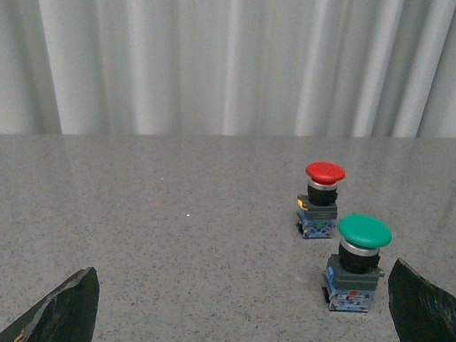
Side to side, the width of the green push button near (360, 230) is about 36 millimetres.
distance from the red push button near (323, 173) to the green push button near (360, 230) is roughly 101 millimetres
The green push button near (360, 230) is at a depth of 257 millimetres.
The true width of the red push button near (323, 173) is 36 millimetres.
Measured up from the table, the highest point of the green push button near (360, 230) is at 76 millimetres.
